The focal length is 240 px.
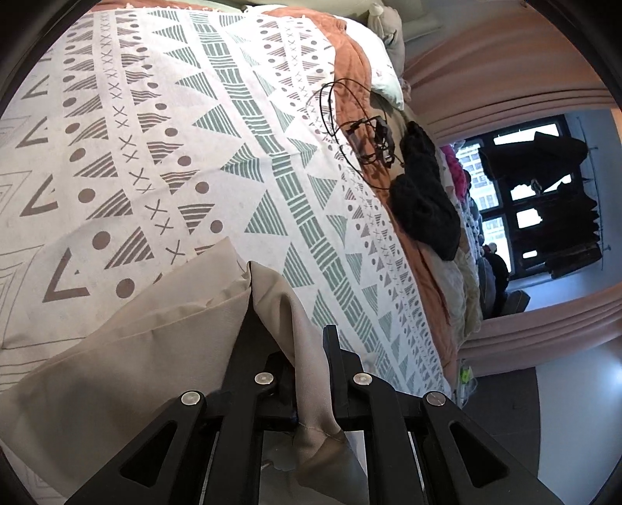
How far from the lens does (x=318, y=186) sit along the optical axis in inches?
16.19

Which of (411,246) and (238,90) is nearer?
(238,90)

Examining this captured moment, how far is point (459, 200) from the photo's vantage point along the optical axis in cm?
129.1

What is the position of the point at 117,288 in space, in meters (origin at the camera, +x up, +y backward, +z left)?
(-0.015, -0.140, 0.152)

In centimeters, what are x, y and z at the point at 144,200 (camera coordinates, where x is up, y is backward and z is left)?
(6.2, -17.0, 15.0)

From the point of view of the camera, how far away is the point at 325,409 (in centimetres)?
6.8

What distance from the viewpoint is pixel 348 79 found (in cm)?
48.4

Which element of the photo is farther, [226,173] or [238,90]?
[238,90]

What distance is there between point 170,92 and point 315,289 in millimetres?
350

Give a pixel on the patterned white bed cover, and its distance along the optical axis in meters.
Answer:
[175, 136], 0.206 meters

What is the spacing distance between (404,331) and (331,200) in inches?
15.49

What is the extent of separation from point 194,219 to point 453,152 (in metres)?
1.71

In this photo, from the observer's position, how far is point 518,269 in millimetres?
1818

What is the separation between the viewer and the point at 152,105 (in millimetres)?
180

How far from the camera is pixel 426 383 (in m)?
0.66

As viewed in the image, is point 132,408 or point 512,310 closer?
point 132,408

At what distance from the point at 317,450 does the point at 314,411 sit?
0.67 inches

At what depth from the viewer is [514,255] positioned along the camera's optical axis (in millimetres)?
1797
